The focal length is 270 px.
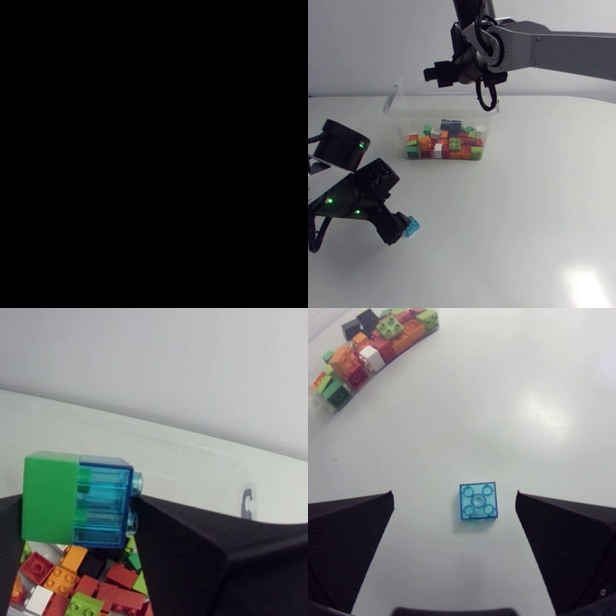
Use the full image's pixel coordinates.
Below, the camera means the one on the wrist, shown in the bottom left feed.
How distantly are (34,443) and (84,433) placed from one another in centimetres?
6.2

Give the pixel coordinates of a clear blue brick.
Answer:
[108,508]

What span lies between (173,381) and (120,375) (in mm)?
100

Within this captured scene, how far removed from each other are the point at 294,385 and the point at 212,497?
326 millimetres

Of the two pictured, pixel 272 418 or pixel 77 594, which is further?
pixel 272 418

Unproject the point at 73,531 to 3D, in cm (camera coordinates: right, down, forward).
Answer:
(-3.2, 3.0, 10.6)

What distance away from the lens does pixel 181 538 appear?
0.255ft

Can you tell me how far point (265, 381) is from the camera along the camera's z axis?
0.444 m

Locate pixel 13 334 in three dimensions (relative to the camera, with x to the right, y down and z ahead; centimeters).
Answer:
(-27.1, -25.6, 43.0)

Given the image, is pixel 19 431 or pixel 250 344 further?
pixel 250 344

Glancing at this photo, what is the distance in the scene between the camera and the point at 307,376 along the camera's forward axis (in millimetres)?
418

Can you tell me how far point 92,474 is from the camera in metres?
0.109

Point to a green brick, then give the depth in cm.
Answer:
(50, 500), 10.2 cm

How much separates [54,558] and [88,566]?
0.184 ft

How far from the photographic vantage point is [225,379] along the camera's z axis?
0.454 m

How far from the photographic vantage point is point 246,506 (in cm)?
21.0

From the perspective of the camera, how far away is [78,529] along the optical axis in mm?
108

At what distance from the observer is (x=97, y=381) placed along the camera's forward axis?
49.4 centimetres
